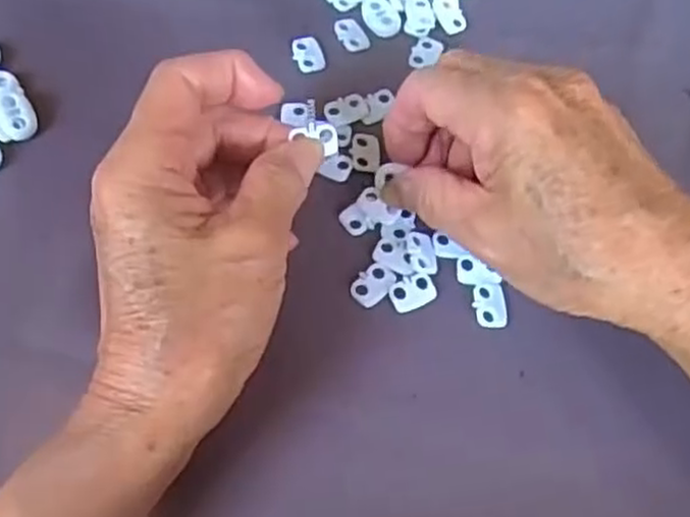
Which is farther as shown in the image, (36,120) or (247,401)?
(36,120)

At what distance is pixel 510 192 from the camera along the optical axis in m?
0.258

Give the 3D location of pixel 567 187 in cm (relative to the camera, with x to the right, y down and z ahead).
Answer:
(7.1, -2.3, 24.8)

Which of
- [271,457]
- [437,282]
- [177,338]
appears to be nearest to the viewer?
[177,338]

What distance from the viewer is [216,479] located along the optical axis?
0.884 ft

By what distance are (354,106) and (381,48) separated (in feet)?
0.123

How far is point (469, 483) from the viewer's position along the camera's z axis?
0.287 m

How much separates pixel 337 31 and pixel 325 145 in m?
0.098

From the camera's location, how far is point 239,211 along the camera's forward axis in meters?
0.252

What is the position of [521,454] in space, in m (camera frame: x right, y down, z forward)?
(0.066, 0.073, 0.289)

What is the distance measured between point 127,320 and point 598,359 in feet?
0.571

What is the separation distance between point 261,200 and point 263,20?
0.461ft

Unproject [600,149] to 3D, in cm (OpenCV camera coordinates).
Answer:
(8.3, -3.5, 25.1)

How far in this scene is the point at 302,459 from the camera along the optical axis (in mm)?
282

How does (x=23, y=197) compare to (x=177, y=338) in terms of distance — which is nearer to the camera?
(x=177, y=338)

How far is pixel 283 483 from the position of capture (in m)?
0.278

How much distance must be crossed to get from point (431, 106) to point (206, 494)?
0.526 feet

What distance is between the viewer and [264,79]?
27.4cm

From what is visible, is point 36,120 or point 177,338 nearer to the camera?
point 177,338

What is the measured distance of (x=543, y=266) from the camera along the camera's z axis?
0.256m

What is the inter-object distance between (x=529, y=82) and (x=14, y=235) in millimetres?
208

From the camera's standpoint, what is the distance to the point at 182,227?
240 mm

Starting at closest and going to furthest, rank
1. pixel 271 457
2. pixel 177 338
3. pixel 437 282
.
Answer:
pixel 177 338 → pixel 271 457 → pixel 437 282
